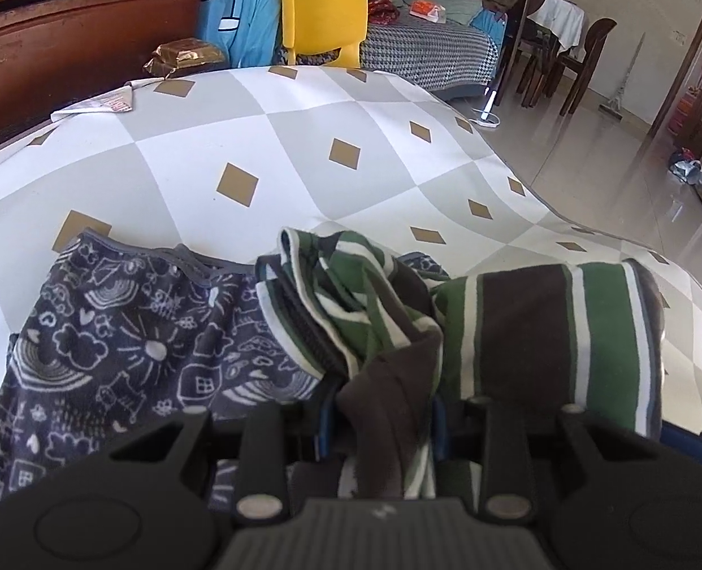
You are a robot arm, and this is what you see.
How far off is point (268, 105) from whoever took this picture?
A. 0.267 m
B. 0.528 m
B.
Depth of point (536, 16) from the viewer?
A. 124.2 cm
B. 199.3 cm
B.
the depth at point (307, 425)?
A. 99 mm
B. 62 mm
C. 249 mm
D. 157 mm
A.
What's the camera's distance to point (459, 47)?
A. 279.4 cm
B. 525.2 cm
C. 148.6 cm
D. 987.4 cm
C.
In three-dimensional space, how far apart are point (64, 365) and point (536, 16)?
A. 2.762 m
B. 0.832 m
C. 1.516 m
A.
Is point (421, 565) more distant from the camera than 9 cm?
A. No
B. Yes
A.
